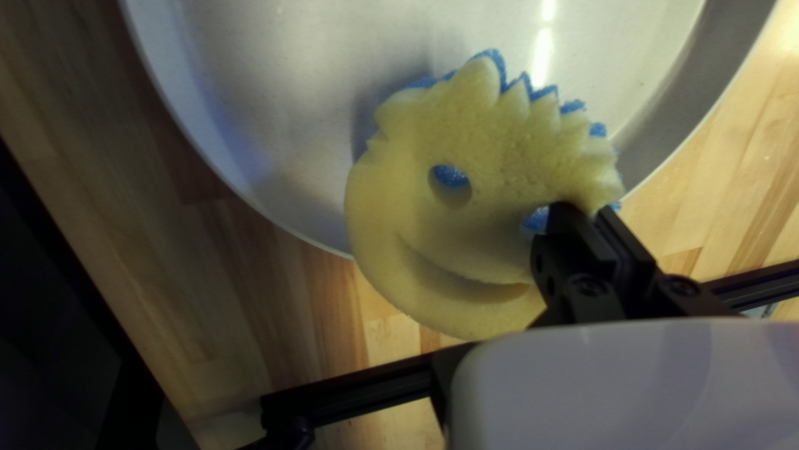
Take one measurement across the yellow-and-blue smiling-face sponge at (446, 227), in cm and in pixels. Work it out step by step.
True size: about 9.5 cm
Edges: (393, 305), (543, 88)
Apparent size = sqrt((543 - 393)^2 + (305 - 88)^2) = 264 px
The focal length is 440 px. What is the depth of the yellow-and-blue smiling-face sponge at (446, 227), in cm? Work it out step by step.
Depth = focal length * true size / apparent size = 440 * 9.5 / 264 = 15.8 cm
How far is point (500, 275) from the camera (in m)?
0.16
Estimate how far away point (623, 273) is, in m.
0.12
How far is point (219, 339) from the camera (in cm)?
24.3
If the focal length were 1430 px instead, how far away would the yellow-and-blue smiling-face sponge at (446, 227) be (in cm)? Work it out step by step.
Depth = focal length * true size / apparent size = 1430 * 9.5 / 264 = 51.5 cm
